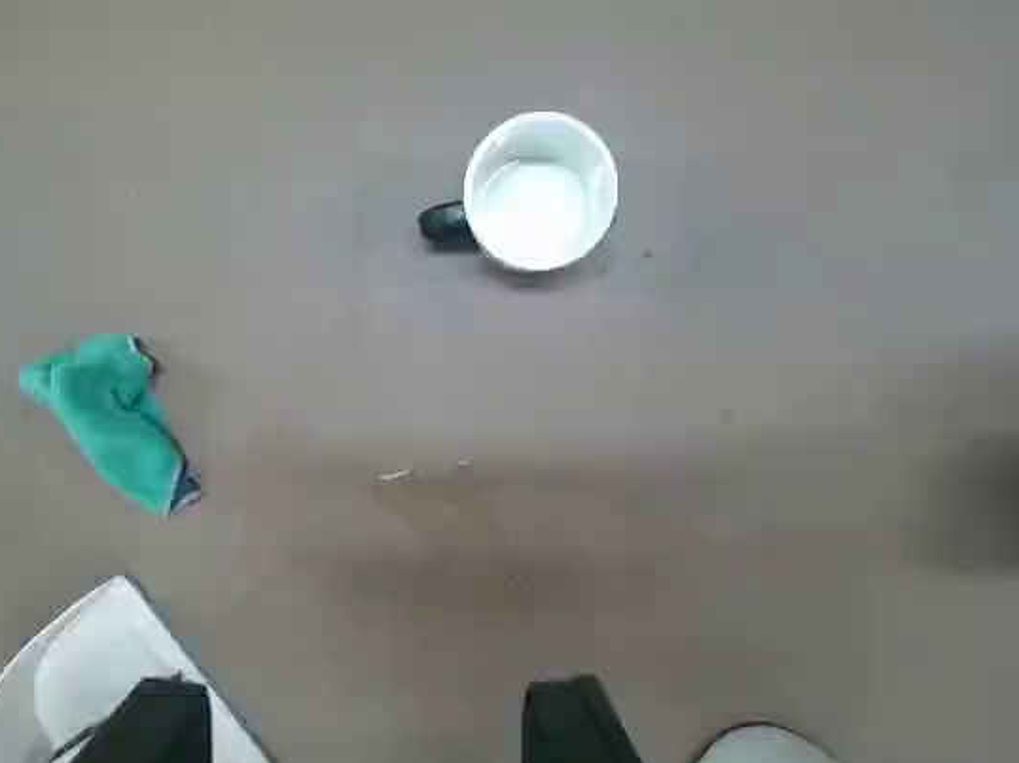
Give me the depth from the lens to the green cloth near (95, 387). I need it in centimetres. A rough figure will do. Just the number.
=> 53
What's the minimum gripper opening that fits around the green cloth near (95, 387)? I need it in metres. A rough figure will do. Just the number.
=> 0.07
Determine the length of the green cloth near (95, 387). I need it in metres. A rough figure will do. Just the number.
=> 0.15
